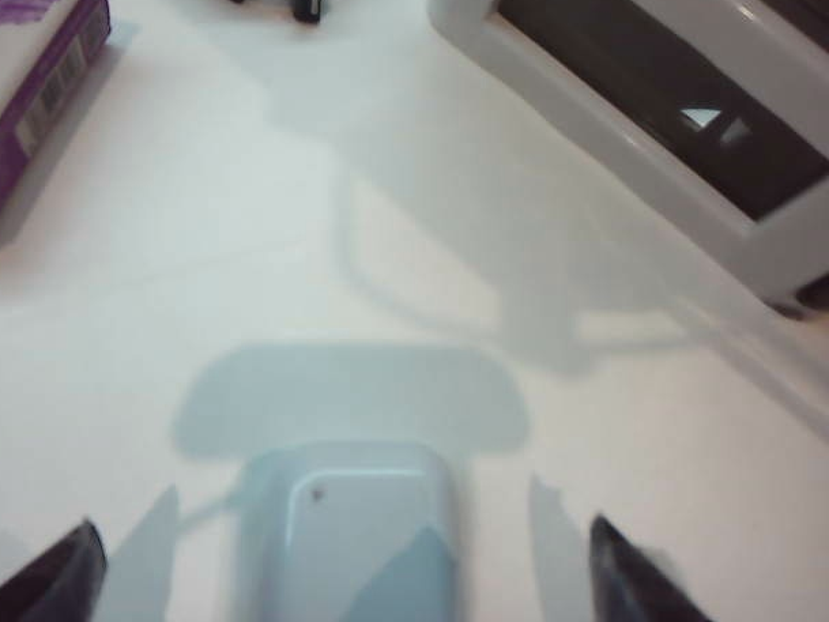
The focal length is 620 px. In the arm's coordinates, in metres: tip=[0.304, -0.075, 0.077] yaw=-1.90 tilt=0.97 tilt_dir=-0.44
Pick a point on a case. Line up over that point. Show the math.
Case: at (354, 527)
Where the gripper would land: (330, 557)
Offset right in the picture: about 0.004 m
Offset up in the picture: about 0.006 m
Picture right, in the arm's axes = (cos(yaw), sin(yaw)) = (cos(-1.90), sin(-1.90)) = (-0.323, -0.946)
Picture up, in the arm's axes = (-sin(yaw), cos(yaw)) = (0.946, -0.323)
Move = offset right * picture right + offset up * picture up = 0.004 * (-0.323, -0.946) + 0.006 * (0.946, -0.323) = (0.004, -0.006) m
Goal = tip + move = (0.304, -0.075) + (0.004, -0.006) = (0.308, -0.081) m
Distance to move = sqrt(0.004^2 + (-0.006)^2) = 0.007 m
Lined up before moving (within 0.02 m)? 0.007 < 0.02, so yes
